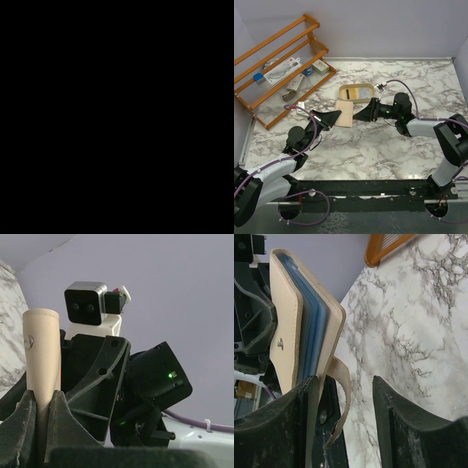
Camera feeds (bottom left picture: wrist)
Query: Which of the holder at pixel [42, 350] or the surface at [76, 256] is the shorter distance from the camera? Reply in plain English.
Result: In the comparison between the holder at pixel [42, 350] and the surface at [76, 256], the closer to the camera is the holder at pixel [42, 350].
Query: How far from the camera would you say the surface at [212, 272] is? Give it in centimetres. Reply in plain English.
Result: Seen from the camera, the surface at [212, 272] lies at a depth of 82.5 centimetres.
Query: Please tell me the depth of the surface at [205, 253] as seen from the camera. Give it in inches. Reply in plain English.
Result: From the lens, the surface at [205, 253] is about 32.8 inches away.
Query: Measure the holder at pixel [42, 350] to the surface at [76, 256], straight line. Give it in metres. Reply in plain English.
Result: The distance separating the holder at pixel [42, 350] and the surface at [76, 256] is roughly 0.832 metres.
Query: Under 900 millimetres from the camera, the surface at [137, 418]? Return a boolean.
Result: True
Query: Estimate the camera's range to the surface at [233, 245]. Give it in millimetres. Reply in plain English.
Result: From where the picture was taken, the surface at [233, 245] is about 822 millimetres away.
